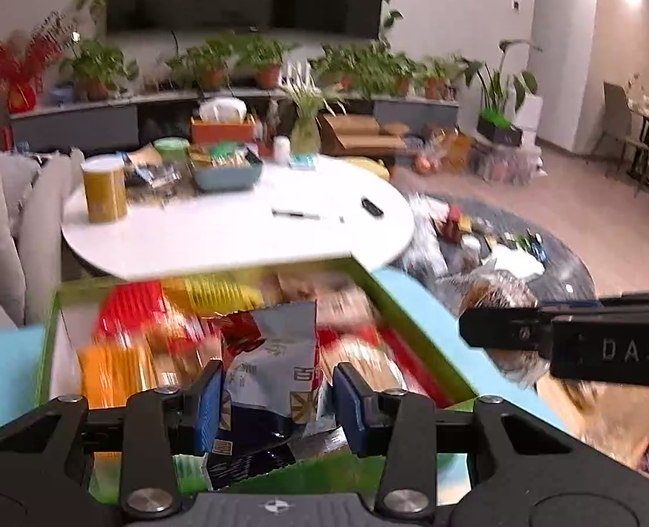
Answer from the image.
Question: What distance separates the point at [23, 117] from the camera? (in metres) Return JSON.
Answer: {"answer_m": 1.698}

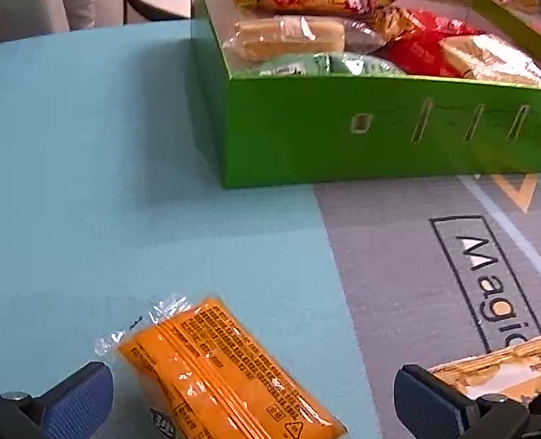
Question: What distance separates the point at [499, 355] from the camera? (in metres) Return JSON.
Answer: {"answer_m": 0.189}

